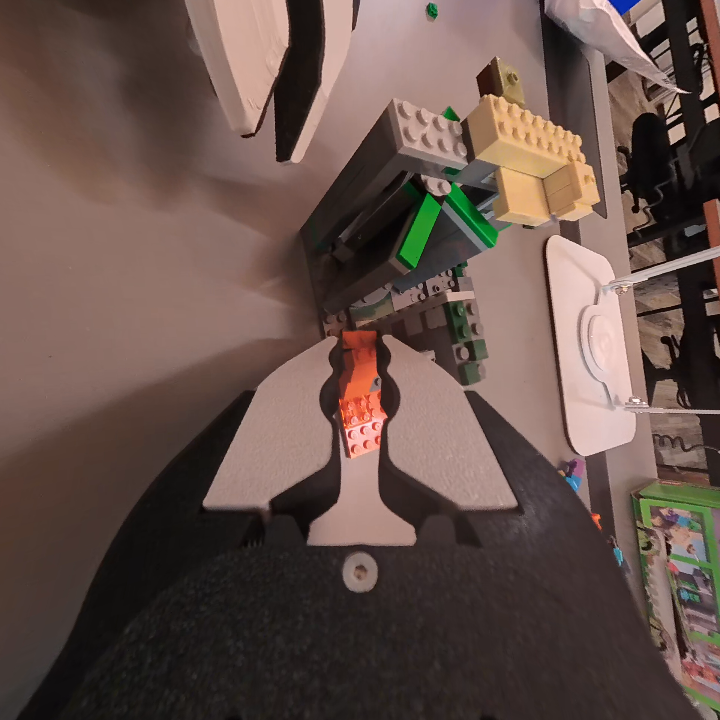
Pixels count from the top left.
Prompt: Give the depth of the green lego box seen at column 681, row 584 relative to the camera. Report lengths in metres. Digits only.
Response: 0.308

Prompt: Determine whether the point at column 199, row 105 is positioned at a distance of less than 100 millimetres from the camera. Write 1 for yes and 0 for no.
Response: 0

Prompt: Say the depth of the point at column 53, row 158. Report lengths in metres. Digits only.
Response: 0.116

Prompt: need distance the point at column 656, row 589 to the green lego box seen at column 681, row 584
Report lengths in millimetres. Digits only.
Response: 25

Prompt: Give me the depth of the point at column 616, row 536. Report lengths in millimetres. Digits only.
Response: 317

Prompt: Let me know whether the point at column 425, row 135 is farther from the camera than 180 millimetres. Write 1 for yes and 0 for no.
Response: 0

